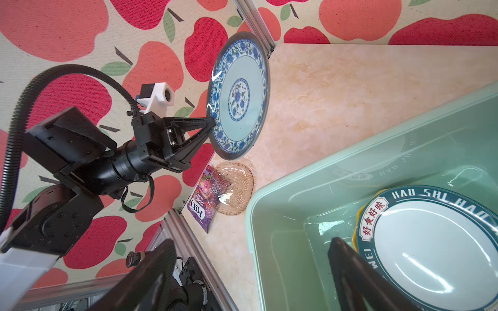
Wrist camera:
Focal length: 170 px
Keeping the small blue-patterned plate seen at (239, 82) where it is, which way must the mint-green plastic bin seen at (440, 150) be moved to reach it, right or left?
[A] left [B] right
[A] left
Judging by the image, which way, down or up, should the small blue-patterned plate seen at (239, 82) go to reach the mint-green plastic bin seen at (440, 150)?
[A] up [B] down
[B] down
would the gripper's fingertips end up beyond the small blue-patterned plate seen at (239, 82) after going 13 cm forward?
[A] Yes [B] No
[B] No
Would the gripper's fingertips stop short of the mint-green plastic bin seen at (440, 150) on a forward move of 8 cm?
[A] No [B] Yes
[B] Yes
